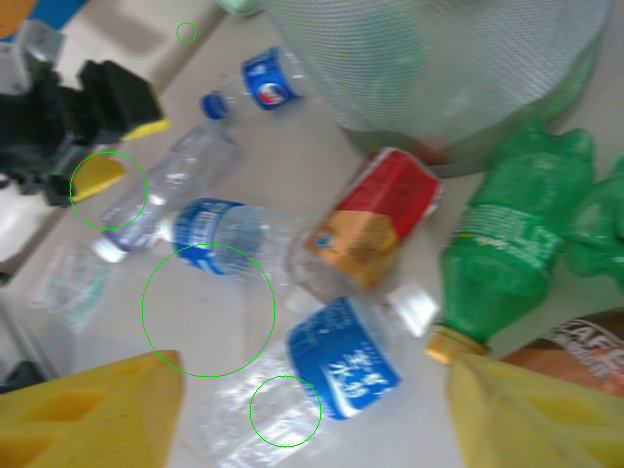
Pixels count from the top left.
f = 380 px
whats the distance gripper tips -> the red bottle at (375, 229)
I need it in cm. 16.5
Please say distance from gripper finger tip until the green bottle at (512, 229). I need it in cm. 16.0
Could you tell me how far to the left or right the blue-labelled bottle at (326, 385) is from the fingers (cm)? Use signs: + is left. -0.7
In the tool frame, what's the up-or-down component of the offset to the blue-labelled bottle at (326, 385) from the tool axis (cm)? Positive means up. -9.6
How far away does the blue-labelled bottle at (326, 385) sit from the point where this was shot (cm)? 20.9
